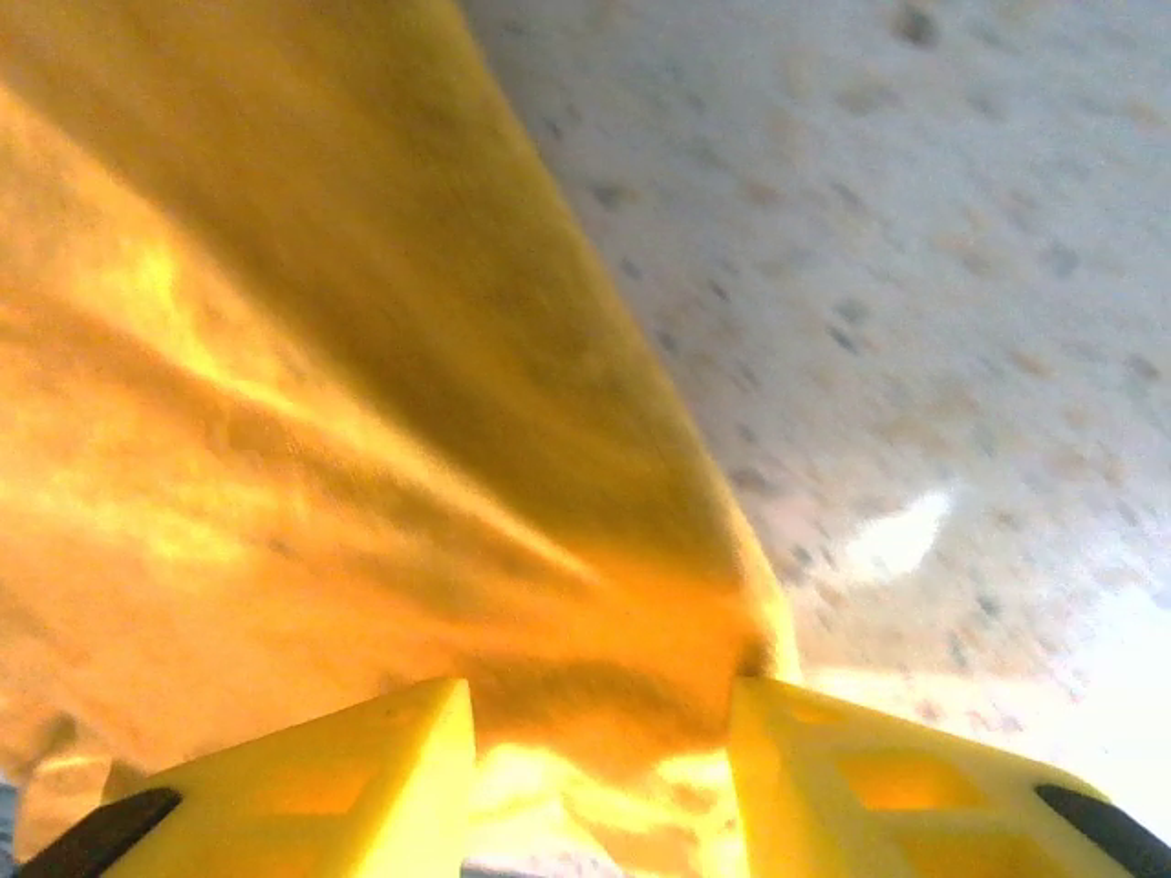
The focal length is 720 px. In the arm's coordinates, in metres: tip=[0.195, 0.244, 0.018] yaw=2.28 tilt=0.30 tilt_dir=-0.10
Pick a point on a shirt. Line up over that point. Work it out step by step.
Shirt: at (277, 366)
Spot straight below the gripper: (607, 675)
Offset right in the picture ≈ -0.040 m
Offset up in the picture ≈ 0.042 m
Picture right, in the arm's axes = (cos(yaw), sin(yaw)) = (cos(2.28), sin(2.28)) = (-0.651, 0.759)
Picture up, in the arm's axes = (-sin(yaw), cos(yaw)) = (-0.759, -0.651)
Move = offset right × picture right + offset up × picture up = -0.040 × (-0.651, 0.759) + 0.042 × (-0.759, -0.651) = (-0.006, -0.058) m
New position = tip + move = (0.195, 0.244) + (-0.006, -0.058) = (0.189, 0.186) m
Length of the move = √((-0.006)² + (-0.058)²) = 0.058 m
Lined up before moving (within 0.02 m)? 0.058 ≥ 0.02, so no
